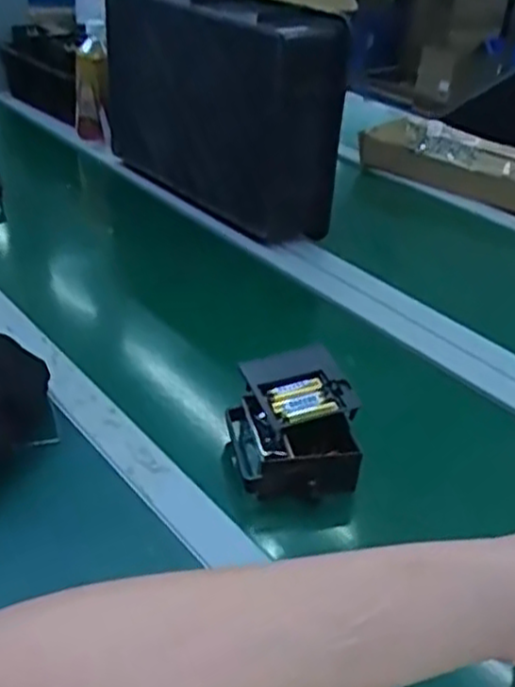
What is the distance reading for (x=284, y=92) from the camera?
914 millimetres

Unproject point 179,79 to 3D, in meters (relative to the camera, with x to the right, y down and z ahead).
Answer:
(-0.118, -0.401, 1.152)

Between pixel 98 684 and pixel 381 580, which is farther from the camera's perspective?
pixel 381 580

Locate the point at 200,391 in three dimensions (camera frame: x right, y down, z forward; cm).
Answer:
(-12.4, 10.4, 162.9)

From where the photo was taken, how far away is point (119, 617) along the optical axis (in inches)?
11.78

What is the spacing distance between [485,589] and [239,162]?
2.627 ft

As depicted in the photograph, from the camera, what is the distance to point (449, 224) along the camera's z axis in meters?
1.352

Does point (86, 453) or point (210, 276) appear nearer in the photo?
point (86, 453)

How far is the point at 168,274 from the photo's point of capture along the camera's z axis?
1.397 metres

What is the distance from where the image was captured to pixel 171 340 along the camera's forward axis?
1.552 m

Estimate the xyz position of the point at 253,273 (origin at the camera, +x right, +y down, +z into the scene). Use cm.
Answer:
(-0.8, -12.5, 134.1)

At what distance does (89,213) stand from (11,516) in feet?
2.679

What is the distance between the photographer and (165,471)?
23.50 inches

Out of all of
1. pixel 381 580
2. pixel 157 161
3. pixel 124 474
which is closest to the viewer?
pixel 381 580

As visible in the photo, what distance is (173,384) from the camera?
1.624 metres

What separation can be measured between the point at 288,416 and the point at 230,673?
0.320m

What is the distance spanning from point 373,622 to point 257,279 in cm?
106.6

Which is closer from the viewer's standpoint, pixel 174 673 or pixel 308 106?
pixel 174 673

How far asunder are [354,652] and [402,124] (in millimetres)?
1303

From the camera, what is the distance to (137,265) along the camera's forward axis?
4.550 feet

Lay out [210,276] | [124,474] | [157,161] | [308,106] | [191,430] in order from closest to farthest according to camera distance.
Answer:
[124,474], [308,106], [157,161], [210,276], [191,430]

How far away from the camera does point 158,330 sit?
1537mm

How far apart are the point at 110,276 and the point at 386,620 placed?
1.188m
